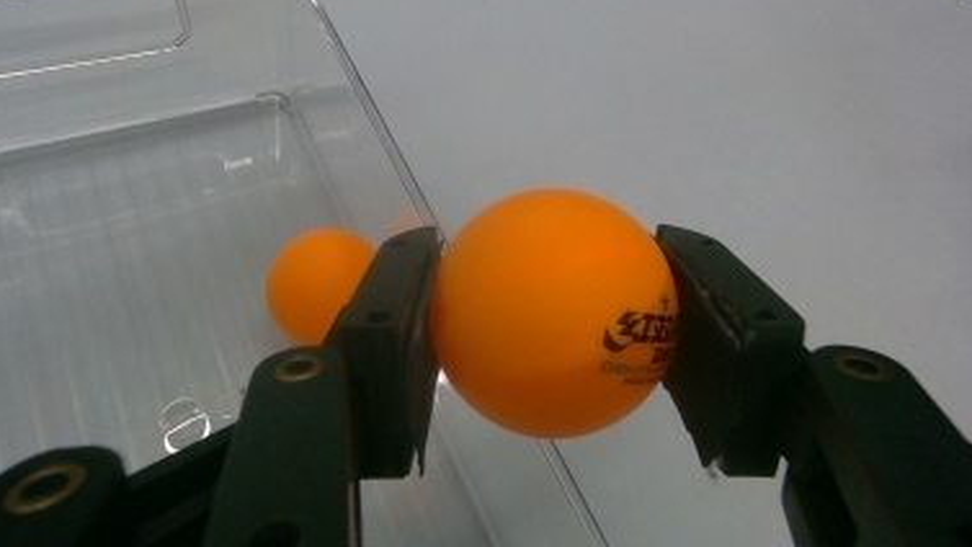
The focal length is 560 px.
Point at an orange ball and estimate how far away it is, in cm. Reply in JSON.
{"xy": [555, 300], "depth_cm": 6.8}
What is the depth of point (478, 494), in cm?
19.3
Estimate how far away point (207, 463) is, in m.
0.06
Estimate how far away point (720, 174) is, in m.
0.30
